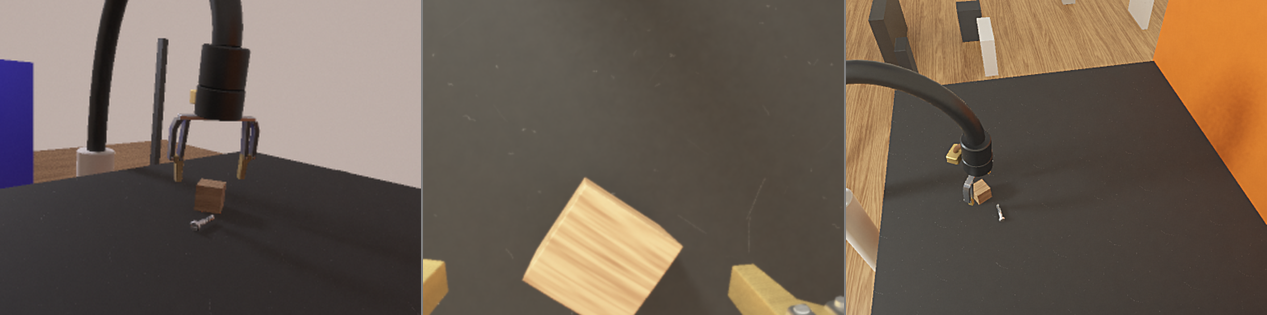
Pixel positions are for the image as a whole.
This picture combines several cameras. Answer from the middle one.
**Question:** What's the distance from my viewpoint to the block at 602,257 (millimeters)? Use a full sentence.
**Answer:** Relative to the camera, the block at 602,257 sits at a depth of 126 mm.

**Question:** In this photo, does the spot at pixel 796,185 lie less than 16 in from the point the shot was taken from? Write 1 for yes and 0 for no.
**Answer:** 1

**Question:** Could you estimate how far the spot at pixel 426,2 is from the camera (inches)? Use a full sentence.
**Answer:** Looking through the camera, the spot at pixel 426,2 is about 6.1 in away.

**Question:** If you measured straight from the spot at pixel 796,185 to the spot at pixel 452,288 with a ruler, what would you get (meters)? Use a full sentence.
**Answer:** The spot at pixel 796,185 and the spot at pixel 452,288 sit about 0.196 m from each other.

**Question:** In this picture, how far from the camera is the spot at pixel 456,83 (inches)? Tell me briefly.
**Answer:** The depth of the spot at pixel 456,83 is 6.3 in.

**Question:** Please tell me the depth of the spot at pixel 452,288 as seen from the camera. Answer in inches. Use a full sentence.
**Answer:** The spot at pixel 452,288 has a depth from the camera of 6.2 in.

